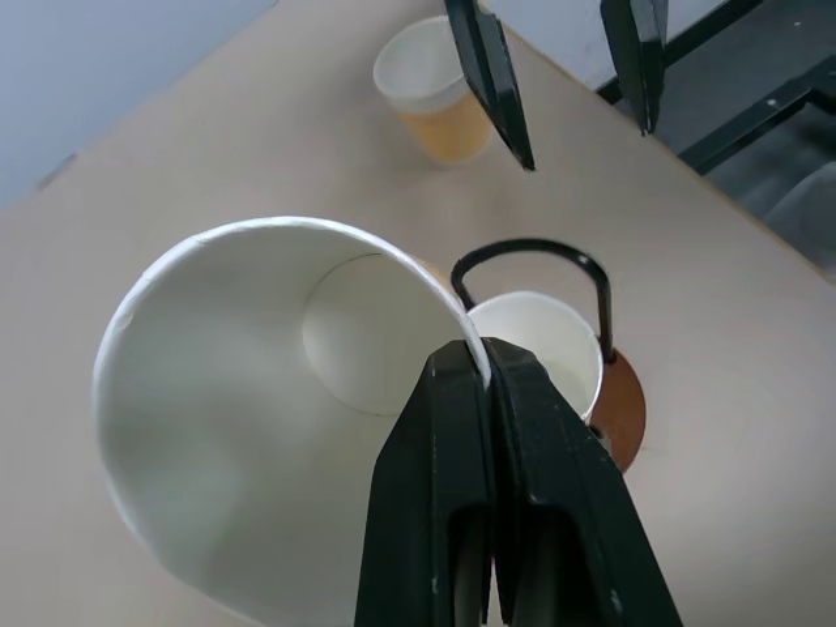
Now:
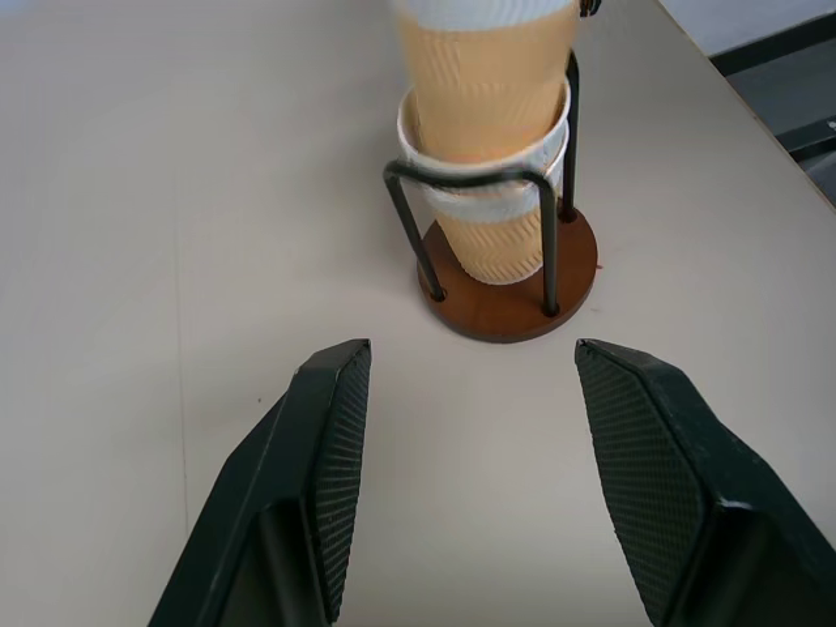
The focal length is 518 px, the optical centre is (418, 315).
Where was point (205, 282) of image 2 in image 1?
hidden
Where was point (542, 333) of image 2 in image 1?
hidden
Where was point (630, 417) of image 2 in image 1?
on the gripper
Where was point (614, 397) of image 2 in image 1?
on the gripper
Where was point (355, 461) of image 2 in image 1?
on the gripper
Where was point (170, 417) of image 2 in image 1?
out of view
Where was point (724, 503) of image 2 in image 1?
on the gripper
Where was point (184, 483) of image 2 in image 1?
out of view
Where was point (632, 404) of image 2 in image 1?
on the gripper
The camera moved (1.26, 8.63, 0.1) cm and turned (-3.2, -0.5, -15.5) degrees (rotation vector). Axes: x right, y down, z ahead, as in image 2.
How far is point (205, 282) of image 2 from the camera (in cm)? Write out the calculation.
Match in image 1: hidden, so can't triangulate
Depth by eye ~ 35.1 cm
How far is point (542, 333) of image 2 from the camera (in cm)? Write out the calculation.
Match in image 1: hidden, so can't triangulate
Depth by eye ~ 27.7 cm
